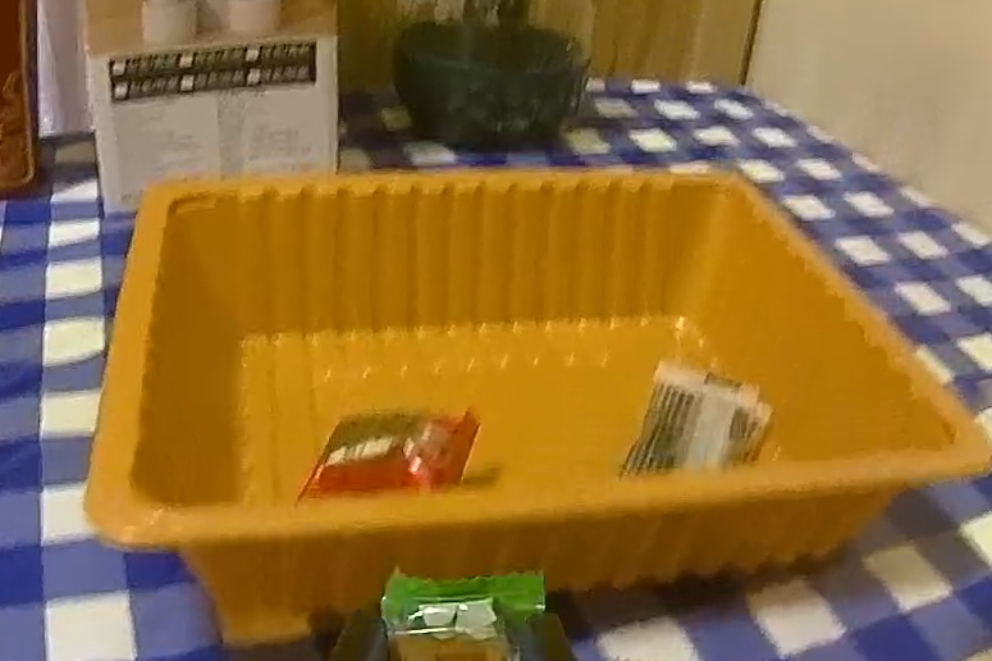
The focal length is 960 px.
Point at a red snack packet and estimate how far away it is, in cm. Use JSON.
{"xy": [392, 454], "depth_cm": 30.2}
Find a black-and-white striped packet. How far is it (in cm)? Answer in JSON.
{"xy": [696, 419], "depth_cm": 34.5}
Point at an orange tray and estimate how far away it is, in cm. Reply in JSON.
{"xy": [434, 541], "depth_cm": 25.7}
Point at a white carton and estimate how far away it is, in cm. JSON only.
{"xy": [216, 35], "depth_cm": 45.4}
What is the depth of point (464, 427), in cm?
31.7
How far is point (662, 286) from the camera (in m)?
0.44
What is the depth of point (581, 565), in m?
0.29
